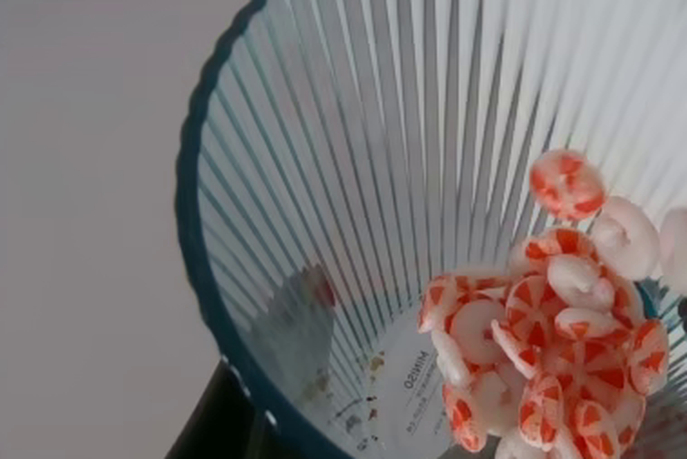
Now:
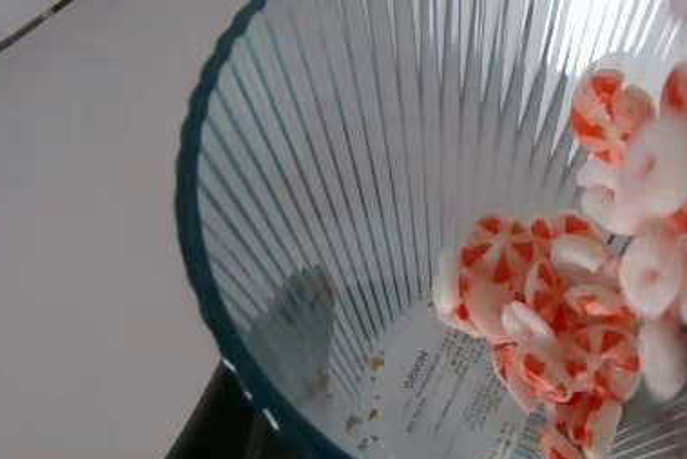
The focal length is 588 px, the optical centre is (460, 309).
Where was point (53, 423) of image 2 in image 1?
out of view
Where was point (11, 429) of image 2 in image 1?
out of view
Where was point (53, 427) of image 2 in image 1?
out of view
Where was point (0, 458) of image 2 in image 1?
out of view
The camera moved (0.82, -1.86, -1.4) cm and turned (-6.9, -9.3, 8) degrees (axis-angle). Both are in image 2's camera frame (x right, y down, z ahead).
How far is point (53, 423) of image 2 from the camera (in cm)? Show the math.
Same point in image 1: out of view, so can't triangulate
Estimated depth ≈ 59.6 cm
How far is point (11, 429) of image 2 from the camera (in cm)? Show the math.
Same point in image 1: out of view, so can't triangulate
Estimated depth ≈ 58.9 cm
